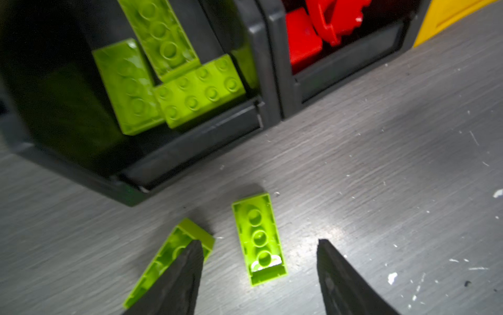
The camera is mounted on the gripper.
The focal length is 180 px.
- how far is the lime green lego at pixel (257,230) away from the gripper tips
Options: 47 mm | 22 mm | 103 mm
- 47 mm
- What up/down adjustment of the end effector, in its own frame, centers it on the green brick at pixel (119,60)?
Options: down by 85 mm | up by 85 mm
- up by 85 mm
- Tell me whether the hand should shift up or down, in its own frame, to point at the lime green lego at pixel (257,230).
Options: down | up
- down
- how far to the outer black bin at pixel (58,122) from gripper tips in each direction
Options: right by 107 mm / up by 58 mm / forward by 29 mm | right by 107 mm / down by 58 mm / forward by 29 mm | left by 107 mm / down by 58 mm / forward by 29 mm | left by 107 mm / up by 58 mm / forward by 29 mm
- left by 107 mm / up by 58 mm / forward by 29 mm
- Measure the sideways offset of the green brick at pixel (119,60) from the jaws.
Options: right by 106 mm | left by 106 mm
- left by 106 mm
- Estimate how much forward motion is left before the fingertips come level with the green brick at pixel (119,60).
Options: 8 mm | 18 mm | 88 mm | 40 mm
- 88 mm
